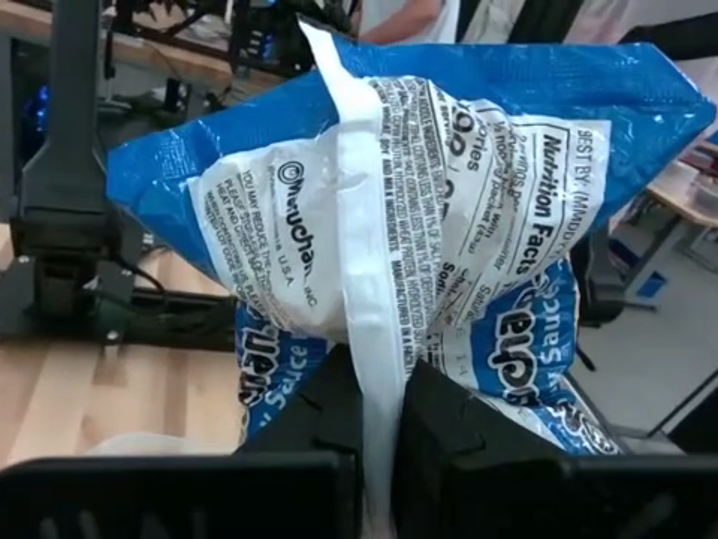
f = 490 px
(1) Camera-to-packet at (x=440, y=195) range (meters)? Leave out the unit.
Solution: 0.094
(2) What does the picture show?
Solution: A black gripper holds a crinkled blue and white food packet by its back seam, with a wooden table and robot equipment behind it.
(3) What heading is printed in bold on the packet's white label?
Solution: Nutrition Facts
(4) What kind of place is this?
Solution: A workshop or robotics lab
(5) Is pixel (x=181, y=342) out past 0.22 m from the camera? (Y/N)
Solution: Y
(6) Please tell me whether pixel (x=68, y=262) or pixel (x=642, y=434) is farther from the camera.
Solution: pixel (x=642, y=434)
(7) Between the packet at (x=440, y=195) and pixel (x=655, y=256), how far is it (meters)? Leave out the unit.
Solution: 3.708
